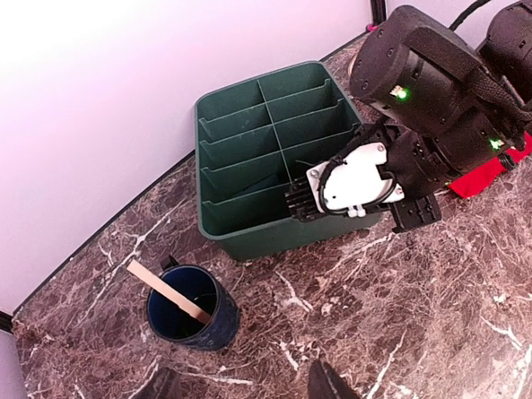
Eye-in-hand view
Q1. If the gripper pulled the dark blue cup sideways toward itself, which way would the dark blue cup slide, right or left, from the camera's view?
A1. right

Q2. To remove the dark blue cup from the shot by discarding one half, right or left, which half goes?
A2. left

